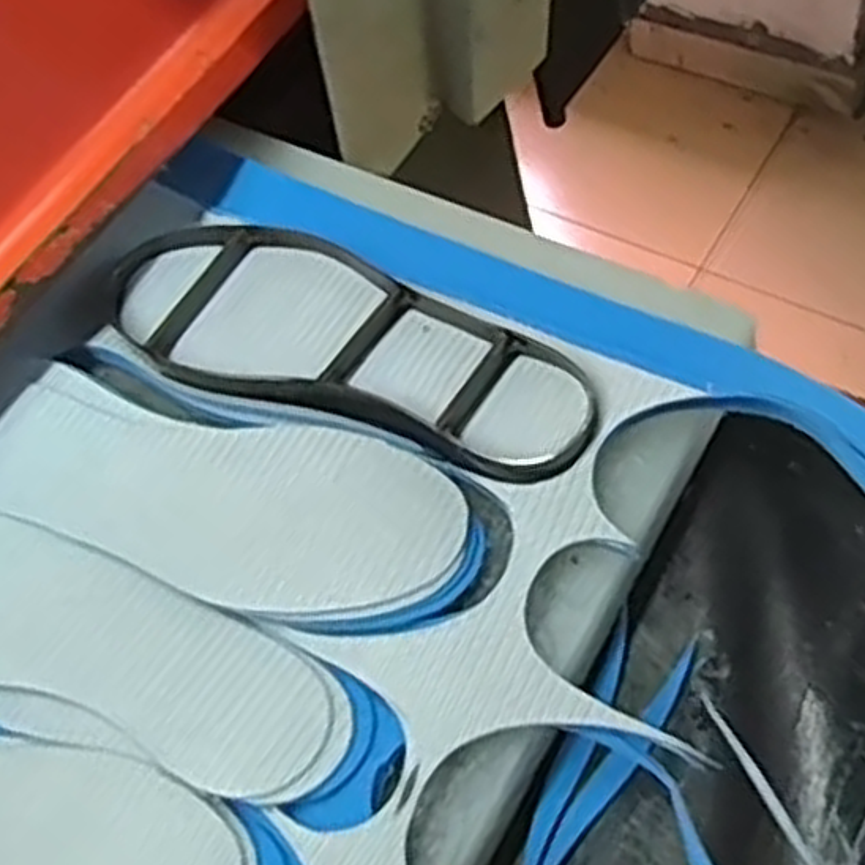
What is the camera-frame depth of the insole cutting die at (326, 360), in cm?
54.0
